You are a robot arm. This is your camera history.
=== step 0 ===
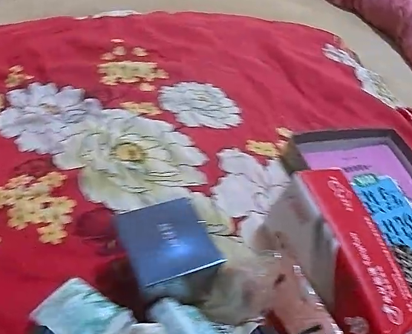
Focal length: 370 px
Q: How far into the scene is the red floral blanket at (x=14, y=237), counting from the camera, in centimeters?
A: 32.4 centimetres
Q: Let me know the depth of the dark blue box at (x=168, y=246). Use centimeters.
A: 29.5 centimetres
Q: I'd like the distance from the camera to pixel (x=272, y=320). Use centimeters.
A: 32.5 centimetres
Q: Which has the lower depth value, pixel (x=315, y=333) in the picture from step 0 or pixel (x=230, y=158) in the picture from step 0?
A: pixel (x=315, y=333) in the picture from step 0
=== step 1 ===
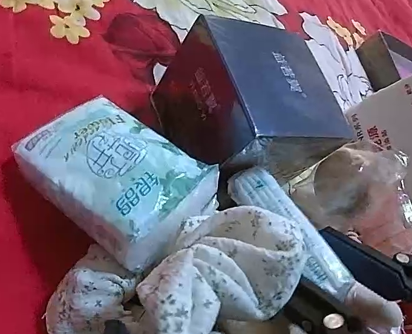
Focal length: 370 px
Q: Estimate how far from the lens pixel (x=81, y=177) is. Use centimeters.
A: 13.6 centimetres
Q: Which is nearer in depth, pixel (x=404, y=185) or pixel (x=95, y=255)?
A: pixel (x=95, y=255)
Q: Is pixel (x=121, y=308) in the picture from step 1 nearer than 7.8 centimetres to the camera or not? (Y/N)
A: N
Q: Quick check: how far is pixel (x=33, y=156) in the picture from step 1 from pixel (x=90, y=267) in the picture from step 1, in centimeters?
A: 5.3 centimetres
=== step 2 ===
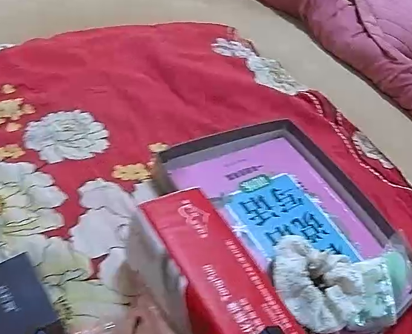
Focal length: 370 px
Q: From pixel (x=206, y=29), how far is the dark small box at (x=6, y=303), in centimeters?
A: 68.0 centimetres
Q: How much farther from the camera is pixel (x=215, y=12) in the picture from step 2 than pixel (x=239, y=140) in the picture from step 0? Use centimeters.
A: 42.1 centimetres
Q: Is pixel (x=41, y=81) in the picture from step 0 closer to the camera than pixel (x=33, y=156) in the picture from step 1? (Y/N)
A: N
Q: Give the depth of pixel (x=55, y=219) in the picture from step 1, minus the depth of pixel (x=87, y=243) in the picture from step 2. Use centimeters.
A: -20.2 centimetres
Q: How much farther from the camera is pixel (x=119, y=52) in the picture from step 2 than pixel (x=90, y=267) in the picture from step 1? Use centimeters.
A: 50.8 centimetres
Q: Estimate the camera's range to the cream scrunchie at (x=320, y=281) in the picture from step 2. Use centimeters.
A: 35.3 centimetres
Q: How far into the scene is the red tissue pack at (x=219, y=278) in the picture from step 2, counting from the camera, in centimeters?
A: 27.3 centimetres
